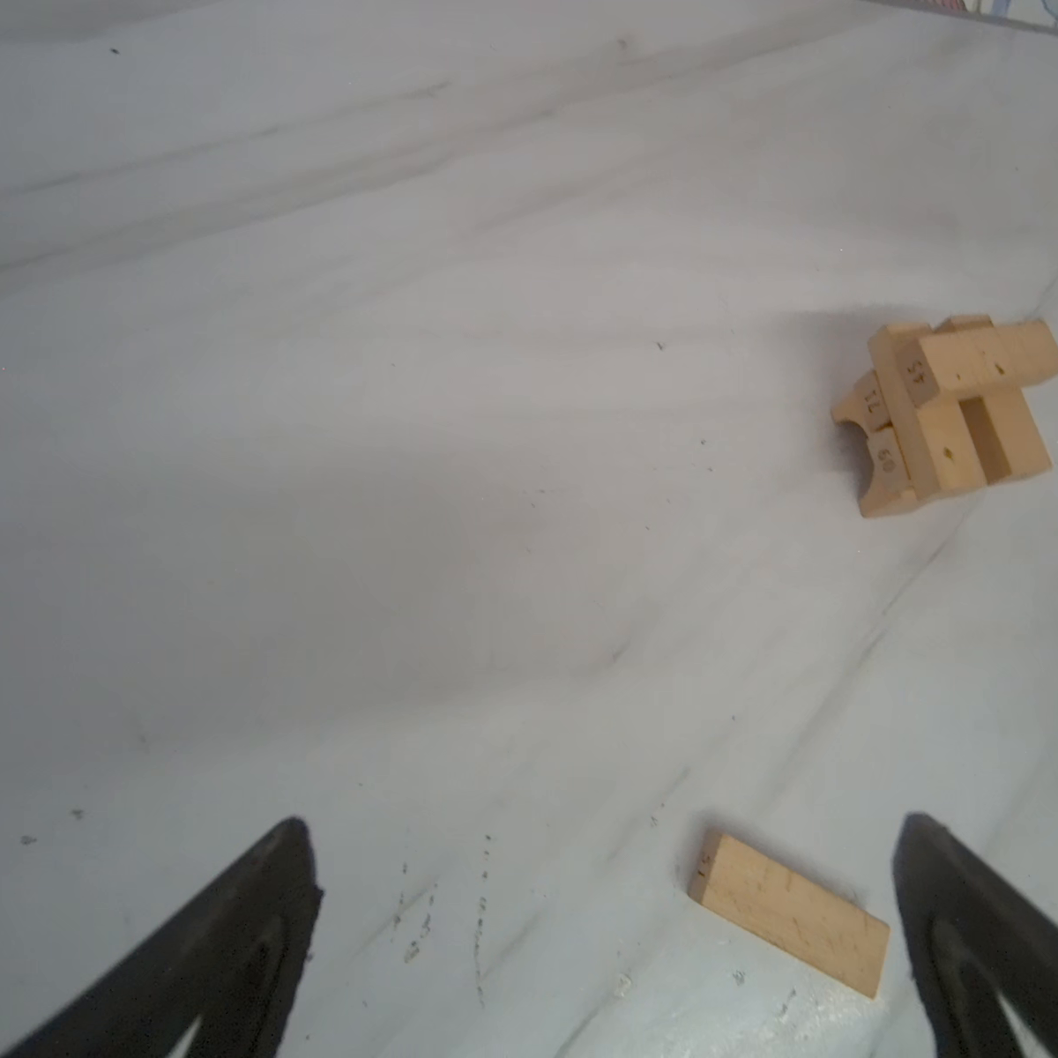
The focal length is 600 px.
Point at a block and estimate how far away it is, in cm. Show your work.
Position in the image: (771, 901)
Edge pixels: (699, 862), (884, 964)
Size in pixels = √((884 - 699)² + (964 - 862)²) = 211 px
True size ≈ 8.0 cm
Distance = focal length × true size / size in pixels = 600 × 8.0 / 211 = 22.7 cm
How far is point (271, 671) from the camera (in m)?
0.218
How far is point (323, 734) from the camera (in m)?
0.216
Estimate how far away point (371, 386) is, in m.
0.261
